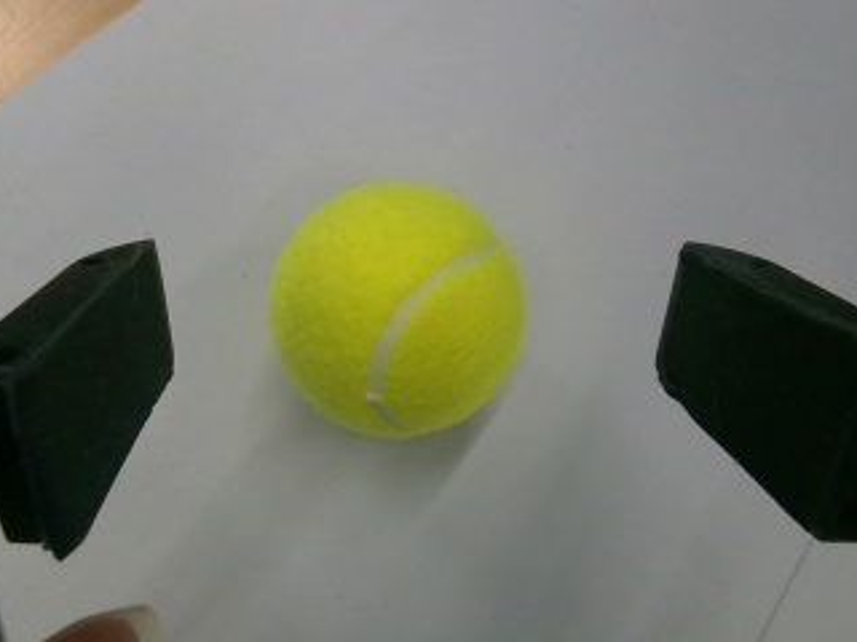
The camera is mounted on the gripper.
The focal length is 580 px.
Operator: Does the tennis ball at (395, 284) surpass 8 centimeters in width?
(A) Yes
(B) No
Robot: B
